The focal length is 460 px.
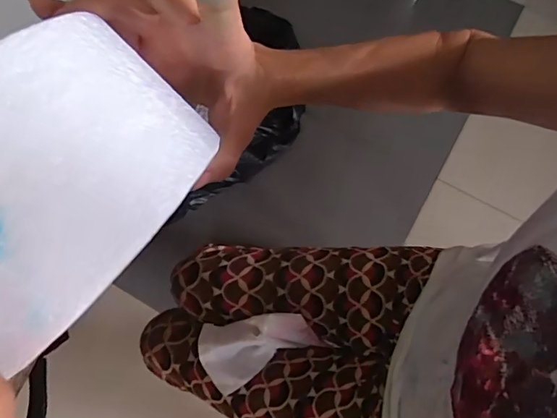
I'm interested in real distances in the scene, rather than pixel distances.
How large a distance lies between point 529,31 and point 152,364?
131.1 centimetres

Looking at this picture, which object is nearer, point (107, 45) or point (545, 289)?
point (107, 45)

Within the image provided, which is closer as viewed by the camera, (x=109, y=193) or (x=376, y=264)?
(x=109, y=193)

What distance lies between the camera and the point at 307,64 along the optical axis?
0.32 metres

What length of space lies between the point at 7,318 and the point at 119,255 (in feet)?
0.13

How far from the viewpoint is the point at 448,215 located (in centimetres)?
111.4

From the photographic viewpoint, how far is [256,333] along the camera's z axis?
537mm

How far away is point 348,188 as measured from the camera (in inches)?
43.32

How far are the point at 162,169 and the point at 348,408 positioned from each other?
16.82 inches

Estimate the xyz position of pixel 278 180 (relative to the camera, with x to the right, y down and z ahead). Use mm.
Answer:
(1, -65, 1057)

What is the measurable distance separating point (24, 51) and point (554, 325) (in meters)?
0.29

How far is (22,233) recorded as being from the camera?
5.52 inches

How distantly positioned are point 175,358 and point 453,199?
2.593 feet

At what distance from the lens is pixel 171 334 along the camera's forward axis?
57.3 cm

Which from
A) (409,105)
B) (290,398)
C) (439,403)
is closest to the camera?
(409,105)

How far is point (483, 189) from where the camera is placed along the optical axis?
1.06 meters

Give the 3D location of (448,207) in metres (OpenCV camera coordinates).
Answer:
(0.407, -0.003, 1.110)

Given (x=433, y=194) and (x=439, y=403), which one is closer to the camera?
(x=439, y=403)

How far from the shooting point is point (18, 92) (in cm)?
14.1

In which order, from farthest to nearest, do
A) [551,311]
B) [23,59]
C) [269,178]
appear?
1. [269,178]
2. [551,311]
3. [23,59]

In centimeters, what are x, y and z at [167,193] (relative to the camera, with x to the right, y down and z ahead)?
(-3.9, -0.5, 16.3)

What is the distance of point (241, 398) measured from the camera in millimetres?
532

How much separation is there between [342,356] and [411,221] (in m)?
0.65
